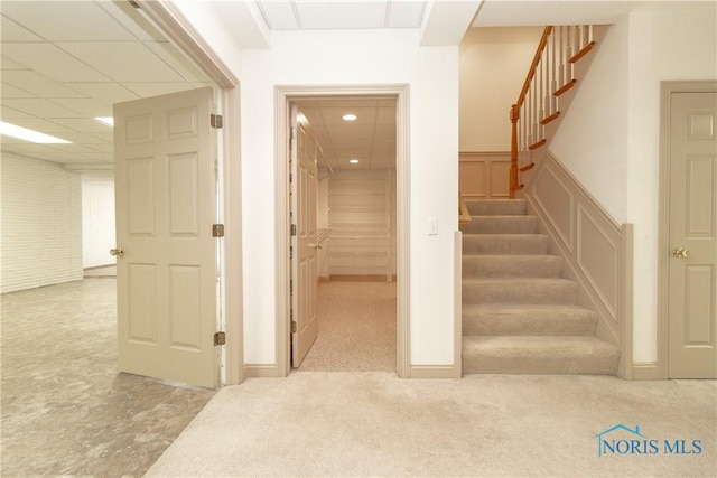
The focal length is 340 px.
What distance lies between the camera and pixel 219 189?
2471 mm

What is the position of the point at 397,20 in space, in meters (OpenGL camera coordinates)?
(0.28, 1.58, -2.46)

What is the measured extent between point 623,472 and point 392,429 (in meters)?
1.10

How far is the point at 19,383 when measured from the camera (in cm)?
257

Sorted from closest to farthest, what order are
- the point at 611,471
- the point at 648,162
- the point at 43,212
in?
the point at 611,471 < the point at 648,162 < the point at 43,212

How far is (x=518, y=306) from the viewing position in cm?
306

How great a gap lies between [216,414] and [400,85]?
258cm

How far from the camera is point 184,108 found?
2457 mm

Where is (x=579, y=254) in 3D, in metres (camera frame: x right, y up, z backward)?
(2.01, -0.14, -3.09)

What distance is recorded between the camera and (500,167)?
5.45m

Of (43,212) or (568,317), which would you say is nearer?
(568,317)

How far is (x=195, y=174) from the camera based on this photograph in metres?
2.45

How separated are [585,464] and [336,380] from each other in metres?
1.56

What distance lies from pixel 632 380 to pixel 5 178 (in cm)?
933

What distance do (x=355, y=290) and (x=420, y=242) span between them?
399cm

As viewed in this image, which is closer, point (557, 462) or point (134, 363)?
point (557, 462)

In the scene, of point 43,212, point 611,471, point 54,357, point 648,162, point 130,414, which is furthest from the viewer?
point 43,212

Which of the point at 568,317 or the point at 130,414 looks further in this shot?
the point at 568,317

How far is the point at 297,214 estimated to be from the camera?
287 cm

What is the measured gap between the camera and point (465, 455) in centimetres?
172

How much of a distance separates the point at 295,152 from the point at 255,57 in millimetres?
751

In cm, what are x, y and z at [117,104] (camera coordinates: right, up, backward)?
(-191, 106, -270)

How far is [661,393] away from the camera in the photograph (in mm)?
2324
